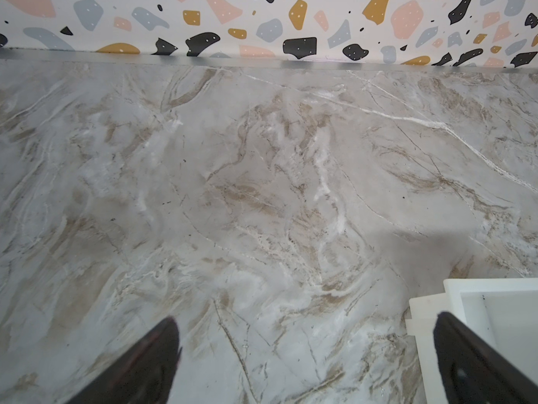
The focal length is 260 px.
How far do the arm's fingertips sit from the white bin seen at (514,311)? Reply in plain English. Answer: From the end effector fingertips to the white bin it is 11.4 inches.
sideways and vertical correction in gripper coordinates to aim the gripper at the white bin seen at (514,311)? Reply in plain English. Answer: The alignment correction needed for the white bin seen at (514,311) in the gripper frame is 8.5 inches right and 5.9 inches down.
